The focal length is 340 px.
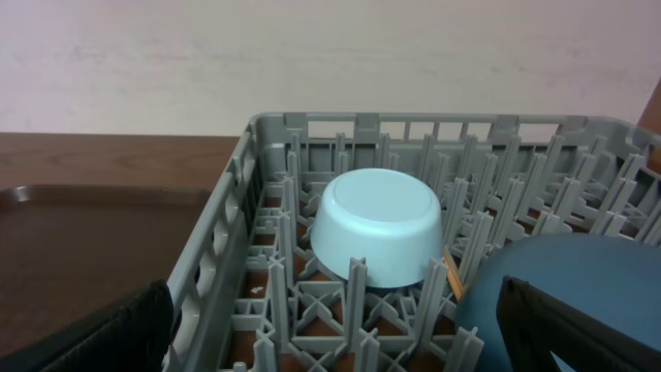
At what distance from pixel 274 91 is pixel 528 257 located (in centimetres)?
46.7

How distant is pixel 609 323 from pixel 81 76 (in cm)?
73.7

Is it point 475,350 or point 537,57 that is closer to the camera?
point 475,350

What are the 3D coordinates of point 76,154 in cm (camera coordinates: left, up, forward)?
(41.0, 4.9, 54.3)

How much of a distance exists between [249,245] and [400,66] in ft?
1.275

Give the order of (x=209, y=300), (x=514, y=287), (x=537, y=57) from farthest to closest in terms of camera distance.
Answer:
1. (x=537, y=57)
2. (x=209, y=300)
3. (x=514, y=287)

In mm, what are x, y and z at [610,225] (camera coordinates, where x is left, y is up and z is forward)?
(-303, -44, 354)

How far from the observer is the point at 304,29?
525 millimetres

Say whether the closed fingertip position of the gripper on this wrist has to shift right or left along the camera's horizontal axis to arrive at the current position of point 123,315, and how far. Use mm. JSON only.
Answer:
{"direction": "left", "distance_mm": 48}

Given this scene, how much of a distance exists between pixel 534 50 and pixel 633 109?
225 mm

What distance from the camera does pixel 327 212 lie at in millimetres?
264

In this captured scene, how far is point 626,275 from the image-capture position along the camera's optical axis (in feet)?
0.655

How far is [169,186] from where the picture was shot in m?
0.464

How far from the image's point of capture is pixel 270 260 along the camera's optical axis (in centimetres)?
32.4

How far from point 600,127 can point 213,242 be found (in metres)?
0.504

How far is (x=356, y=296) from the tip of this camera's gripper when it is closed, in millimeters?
142

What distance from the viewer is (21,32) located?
0.533 meters

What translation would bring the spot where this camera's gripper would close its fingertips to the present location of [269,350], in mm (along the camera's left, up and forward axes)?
(29, -49, 73)

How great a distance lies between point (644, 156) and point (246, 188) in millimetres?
473

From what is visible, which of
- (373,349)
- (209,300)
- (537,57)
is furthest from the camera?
(537,57)

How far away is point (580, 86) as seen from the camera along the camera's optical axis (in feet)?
1.853

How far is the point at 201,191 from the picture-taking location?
1.432 feet

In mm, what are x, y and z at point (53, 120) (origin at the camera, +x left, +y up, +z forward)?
(502, 117, 607)

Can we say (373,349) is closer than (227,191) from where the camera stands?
Yes

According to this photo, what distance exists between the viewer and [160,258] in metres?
0.342

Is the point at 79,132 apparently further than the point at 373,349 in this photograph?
Yes

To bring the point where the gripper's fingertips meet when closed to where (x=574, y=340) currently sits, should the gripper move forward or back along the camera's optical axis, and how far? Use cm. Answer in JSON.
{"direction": "back", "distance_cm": 2.9}
